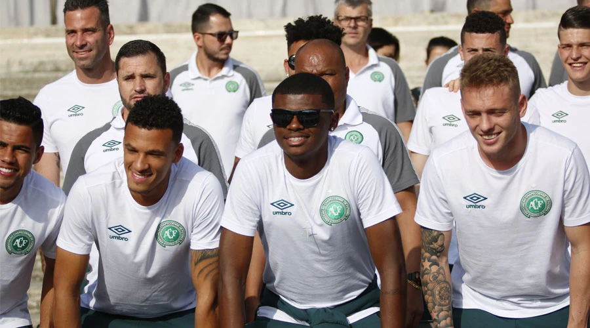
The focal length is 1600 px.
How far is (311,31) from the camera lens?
10.2 m

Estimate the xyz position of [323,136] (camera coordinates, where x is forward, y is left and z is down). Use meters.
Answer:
(7.41, -0.13, -0.13)

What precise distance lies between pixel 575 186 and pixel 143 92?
2687mm

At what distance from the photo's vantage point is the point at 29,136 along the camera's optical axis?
8328 millimetres

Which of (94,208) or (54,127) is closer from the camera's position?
(94,208)

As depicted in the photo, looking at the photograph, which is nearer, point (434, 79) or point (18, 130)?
point (18, 130)

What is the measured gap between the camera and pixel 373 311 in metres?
7.95

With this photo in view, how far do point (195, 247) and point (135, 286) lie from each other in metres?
0.39

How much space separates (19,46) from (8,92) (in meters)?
1.30

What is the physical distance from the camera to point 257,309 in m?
8.14

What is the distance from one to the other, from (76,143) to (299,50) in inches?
59.9

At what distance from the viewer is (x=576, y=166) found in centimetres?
749

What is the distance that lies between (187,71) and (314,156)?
5.14m

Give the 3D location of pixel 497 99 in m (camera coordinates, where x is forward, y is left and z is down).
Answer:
(7.46, -0.94, -0.30)

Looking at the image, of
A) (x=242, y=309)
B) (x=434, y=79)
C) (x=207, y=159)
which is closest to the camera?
(x=242, y=309)

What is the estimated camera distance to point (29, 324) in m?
8.57

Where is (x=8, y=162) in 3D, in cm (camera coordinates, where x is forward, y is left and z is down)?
(812, 146, -1)

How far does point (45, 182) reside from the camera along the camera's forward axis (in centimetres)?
859

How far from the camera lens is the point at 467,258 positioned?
8016 millimetres

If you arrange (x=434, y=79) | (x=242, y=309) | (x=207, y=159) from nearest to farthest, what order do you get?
1. (x=242, y=309)
2. (x=207, y=159)
3. (x=434, y=79)

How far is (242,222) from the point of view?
7566mm

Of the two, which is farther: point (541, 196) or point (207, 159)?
point (207, 159)

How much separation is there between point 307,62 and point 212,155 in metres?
0.78
